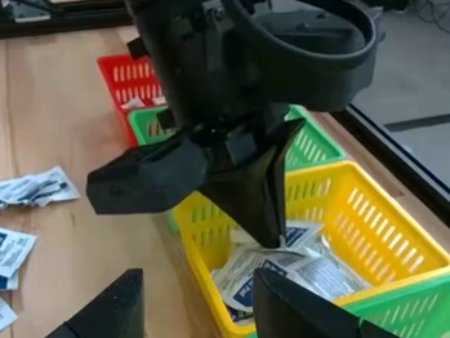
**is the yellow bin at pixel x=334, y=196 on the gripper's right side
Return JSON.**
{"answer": true}

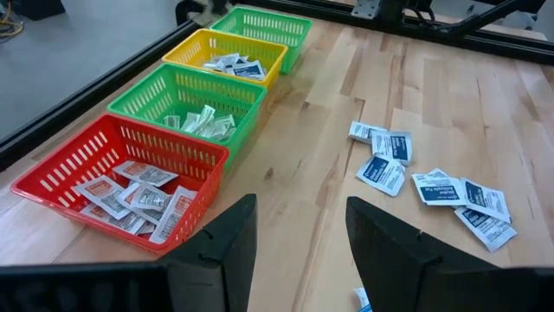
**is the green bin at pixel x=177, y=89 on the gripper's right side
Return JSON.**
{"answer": false}

